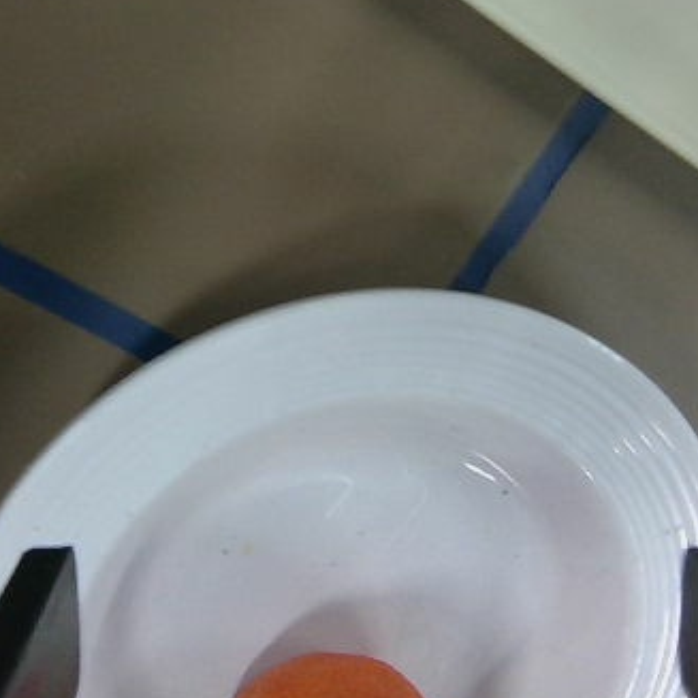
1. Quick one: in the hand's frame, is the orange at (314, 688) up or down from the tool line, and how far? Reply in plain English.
The up/down offset of the orange at (314, 688) from the tool axis, in the gripper's own frame, is 8.0 cm down.
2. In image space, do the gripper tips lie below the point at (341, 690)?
No.
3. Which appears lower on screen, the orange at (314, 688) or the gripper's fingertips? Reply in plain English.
In the frame, the orange at (314, 688) appears lower than the gripper's fingertips.
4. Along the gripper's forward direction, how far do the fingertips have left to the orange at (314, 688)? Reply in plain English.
To be level with the orange at (314, 688), the gripper must still advance 9.7 cm.
